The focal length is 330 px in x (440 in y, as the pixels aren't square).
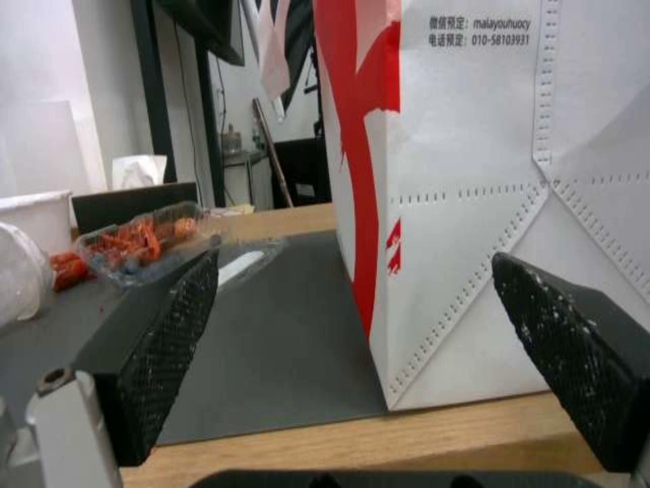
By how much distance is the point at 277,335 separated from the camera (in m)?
0.287

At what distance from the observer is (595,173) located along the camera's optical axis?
16.9cm

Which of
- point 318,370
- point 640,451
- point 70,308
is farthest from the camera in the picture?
point 70,308

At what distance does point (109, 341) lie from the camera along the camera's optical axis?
76 mm

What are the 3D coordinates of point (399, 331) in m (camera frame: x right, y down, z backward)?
(0.040, 0.036, -0.177)

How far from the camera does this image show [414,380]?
182 millimetres

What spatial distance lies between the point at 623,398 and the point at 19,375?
0.407 metres

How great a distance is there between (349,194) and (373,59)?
0.088m

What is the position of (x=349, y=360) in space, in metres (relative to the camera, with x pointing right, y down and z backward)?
(0.018, 0.066, -0.242)

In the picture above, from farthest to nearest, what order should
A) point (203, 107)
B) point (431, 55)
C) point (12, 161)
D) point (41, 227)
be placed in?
point (203, 107)
point (12, 161)
point (41, 227)
point (431, 55)

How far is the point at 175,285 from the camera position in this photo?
93mm

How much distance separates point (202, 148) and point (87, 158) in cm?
61.3

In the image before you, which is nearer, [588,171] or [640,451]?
[640,451]

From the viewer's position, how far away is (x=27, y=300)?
1.195ft

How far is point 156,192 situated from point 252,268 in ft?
1.235

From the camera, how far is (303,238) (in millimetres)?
562

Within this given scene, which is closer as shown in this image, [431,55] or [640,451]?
[640,451]

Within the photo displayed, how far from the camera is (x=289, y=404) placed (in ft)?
0.686

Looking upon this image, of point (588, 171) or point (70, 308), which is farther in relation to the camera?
point (70, 308)

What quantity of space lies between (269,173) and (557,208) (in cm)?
260.4

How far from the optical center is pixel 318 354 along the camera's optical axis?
0.256 m

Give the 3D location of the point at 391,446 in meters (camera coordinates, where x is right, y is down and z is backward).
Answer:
(0.034, 0.079, -0.168)

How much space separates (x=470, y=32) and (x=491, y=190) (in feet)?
0.193
